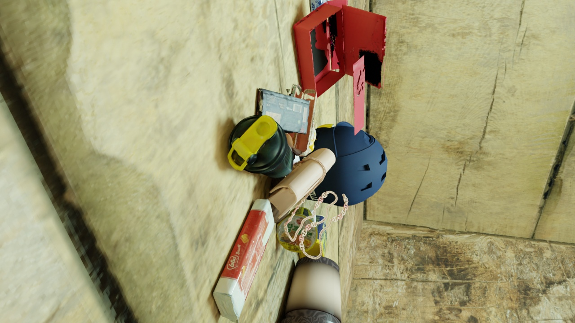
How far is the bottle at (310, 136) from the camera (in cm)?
105.6
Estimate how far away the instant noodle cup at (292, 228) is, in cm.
103.6
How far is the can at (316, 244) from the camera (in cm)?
127.3
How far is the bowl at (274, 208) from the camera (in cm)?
96.5
